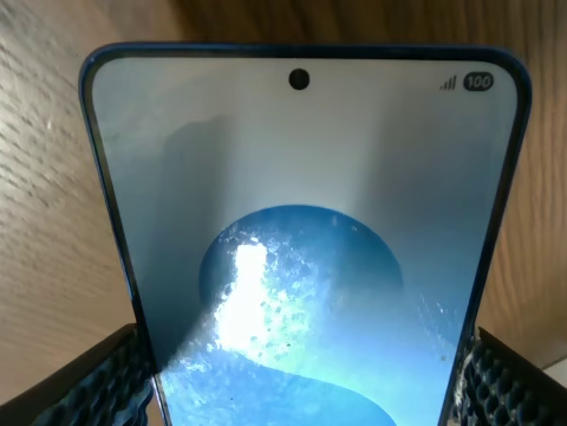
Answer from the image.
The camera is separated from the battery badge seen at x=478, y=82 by 0.059 m.
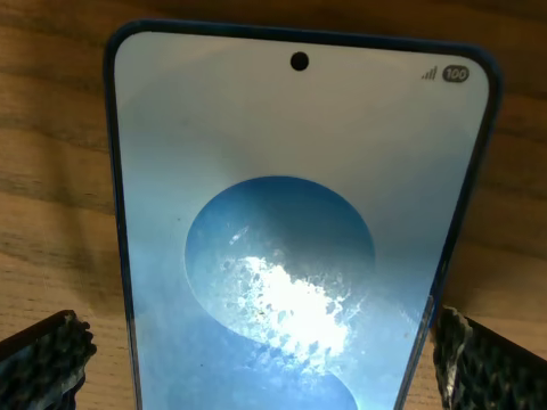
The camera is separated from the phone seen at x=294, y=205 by 0.079 m.
